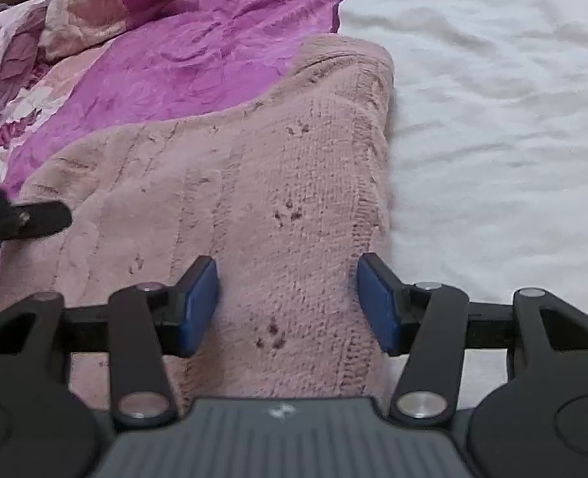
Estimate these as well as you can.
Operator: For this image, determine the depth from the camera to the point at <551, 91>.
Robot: Approx. 23.8 cm.
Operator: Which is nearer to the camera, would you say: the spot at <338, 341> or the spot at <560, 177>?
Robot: The spot at <338, 341>.
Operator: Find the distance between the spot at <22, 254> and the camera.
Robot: Approx. 19.7 cm.
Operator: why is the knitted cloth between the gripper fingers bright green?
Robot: it's not green, it's a dusty pink.
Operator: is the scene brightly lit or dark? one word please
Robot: bright
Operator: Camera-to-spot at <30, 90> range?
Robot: Approx. 73.0 cm.
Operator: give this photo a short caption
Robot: robot gripper over pink knitted fabric
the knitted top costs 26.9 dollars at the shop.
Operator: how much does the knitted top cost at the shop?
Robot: it costs 26.9 dollars.
